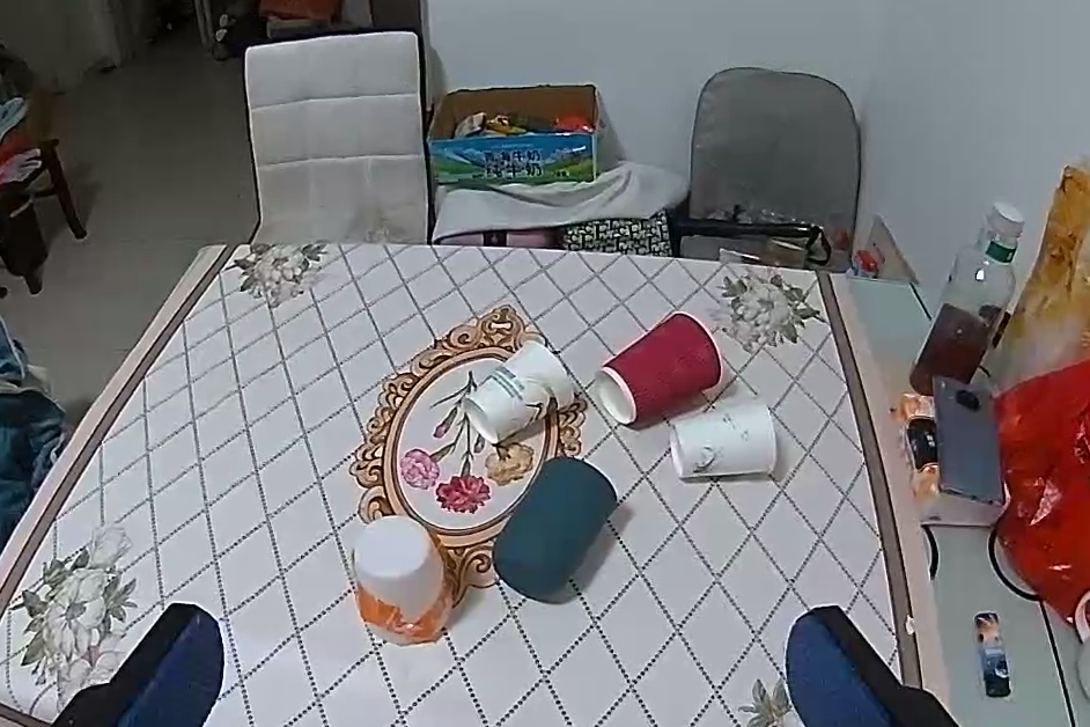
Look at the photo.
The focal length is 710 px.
Question: With a horizontal ruler's zero at the left edge of the photo, which has the smaller reading, the bottle located at (965, 308) or the red cup located at (664, 368)?
Answer: the red cup

Question: From the viewpoint of someone looking back toward the camera, is the red cup located at (664, 368) right of the bottle located at (965, 308)?
Answer: yes

Question: Numbering the items starting from the image's left edge, which gets number 1, the dark teal cup located at (557, 530) or the phone located at (965, 441)?
Answer: the dark teal cup

Question: Is the list [the dark teal cup located at (557, 530), the phone located at (965, 441)] already sorted by image x from largest to smallest, with x growing rightward?
Answer: no

Question: If each object's y is its pixel distance from the top edge of the image, which is farther from zero, the phone located at (965, 441) or the bottle located at (965, 308)?
Answer: the phone

